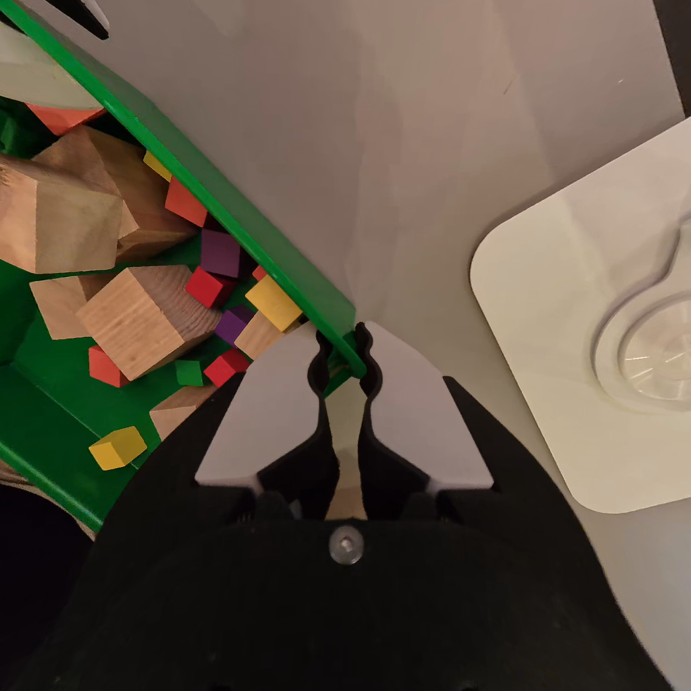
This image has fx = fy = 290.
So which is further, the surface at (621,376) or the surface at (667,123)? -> The surface at (621,376) lies farther out.
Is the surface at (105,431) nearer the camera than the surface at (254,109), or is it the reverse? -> The surface at (254,109) is closer.
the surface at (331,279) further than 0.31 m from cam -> no
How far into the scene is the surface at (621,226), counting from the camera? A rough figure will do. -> 0.16 m, roughly.
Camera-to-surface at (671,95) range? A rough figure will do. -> Depth: 0.14 m.
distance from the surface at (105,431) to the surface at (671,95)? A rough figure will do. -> approx 0.45 m
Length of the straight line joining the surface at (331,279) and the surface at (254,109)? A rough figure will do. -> Somewhere around 0.11 m.
